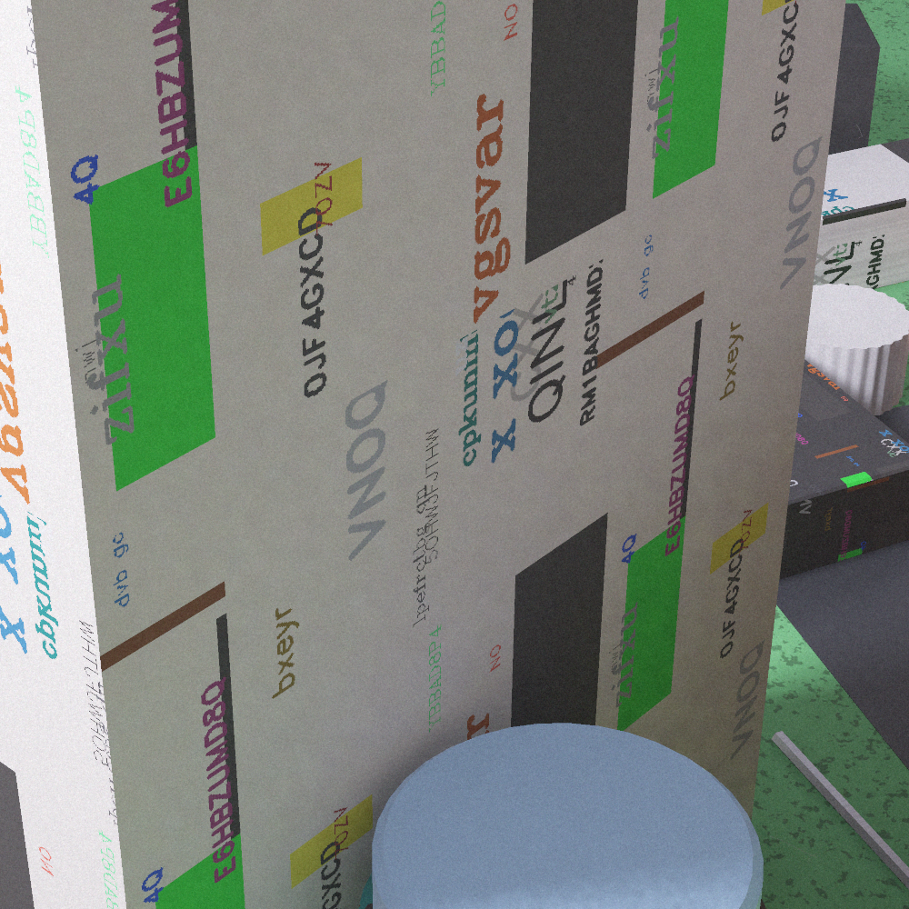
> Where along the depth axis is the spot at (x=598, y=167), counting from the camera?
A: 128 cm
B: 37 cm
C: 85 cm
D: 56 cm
B
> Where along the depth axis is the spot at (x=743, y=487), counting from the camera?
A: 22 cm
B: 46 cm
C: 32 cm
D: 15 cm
B
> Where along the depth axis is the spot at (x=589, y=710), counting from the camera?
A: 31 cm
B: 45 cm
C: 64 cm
B
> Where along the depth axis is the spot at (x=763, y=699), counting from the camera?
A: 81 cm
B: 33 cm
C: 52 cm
C
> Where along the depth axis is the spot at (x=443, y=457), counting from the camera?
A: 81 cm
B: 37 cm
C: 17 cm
B
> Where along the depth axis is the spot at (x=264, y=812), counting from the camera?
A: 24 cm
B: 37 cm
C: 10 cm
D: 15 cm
B
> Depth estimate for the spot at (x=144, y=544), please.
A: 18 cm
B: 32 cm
B
